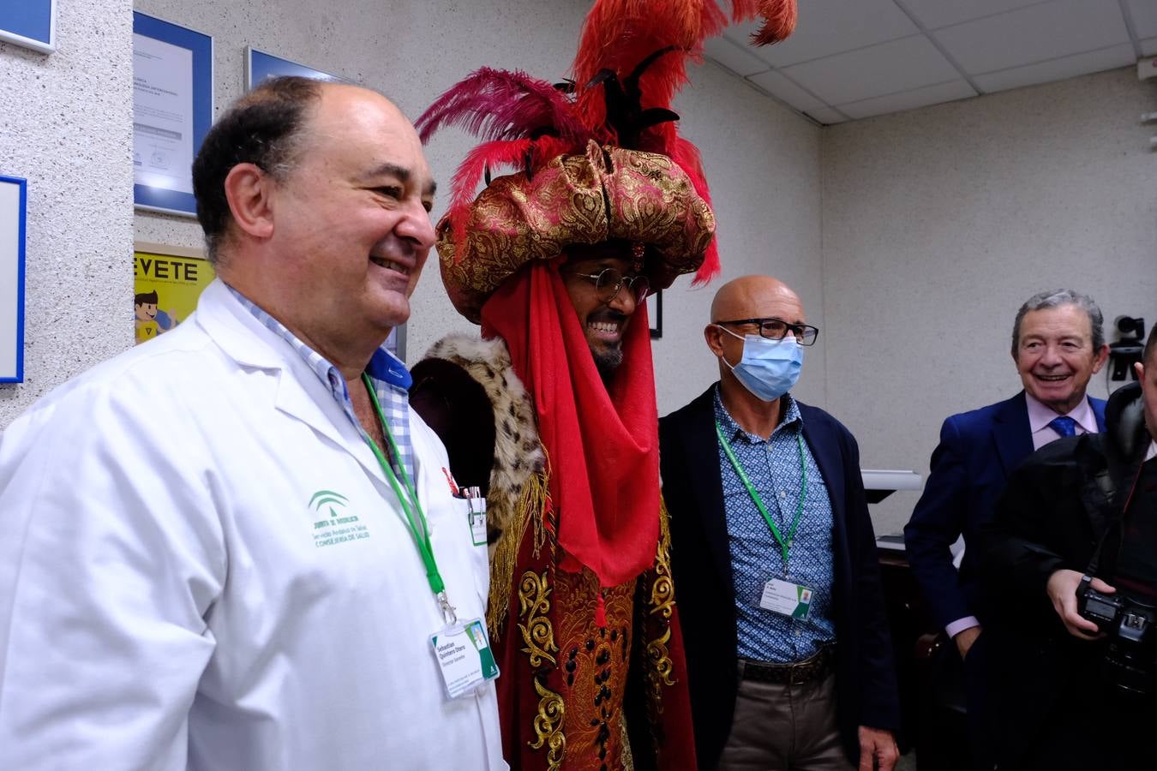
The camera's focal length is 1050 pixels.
distance to the blue surgical mask at column 767, row 364 minus distance to the green lanyard with badge at column 455, row 638: 63.9 cm
the green lanyard at column 409, row 506-the red draped fabric scarf at column 587, row 424 closer to camera: The green lanyard
point column 289, row 511 compared to the eyeglasses at column 780, row 330, nearer: Point column 289, row 511
depth reading for point column 87, row 124: 117.1 cm
point column 118, row 459 distance from lens: 84.6 cm
